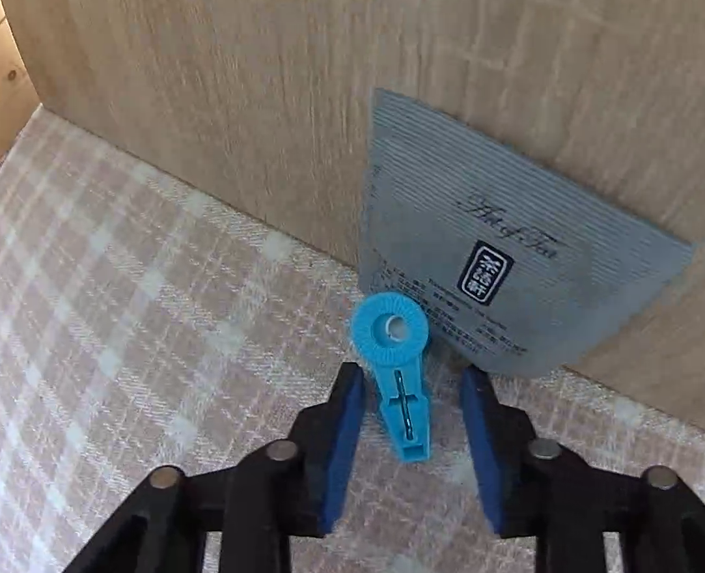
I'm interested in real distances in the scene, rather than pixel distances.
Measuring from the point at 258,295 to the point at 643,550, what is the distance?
0.141 m

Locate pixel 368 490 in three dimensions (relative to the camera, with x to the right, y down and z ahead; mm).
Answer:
(3, 66, 119)

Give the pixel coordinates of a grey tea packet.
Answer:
[502,253]

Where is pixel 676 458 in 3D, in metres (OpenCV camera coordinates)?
(0.113, 0.065, 0.099)

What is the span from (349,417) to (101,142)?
0.214m

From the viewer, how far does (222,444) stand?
0.432 ft

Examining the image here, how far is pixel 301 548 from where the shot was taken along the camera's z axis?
0.378ft

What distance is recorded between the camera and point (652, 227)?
0.053 meters

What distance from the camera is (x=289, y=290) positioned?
0.477ft

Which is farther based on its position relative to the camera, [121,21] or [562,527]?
[121,21]

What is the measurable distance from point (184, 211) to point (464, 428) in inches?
5.60

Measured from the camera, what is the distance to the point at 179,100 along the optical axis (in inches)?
4.21

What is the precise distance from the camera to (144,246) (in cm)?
16.5

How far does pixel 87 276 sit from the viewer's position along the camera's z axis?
0.548 ft

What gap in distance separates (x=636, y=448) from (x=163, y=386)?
17.6 centimetres

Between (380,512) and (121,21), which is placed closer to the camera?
(121,21)

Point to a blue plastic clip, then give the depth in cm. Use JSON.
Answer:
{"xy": [401, 374], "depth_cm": 11.0}

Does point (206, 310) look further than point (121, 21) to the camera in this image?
Yes

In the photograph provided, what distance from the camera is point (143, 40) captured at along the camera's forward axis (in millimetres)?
87
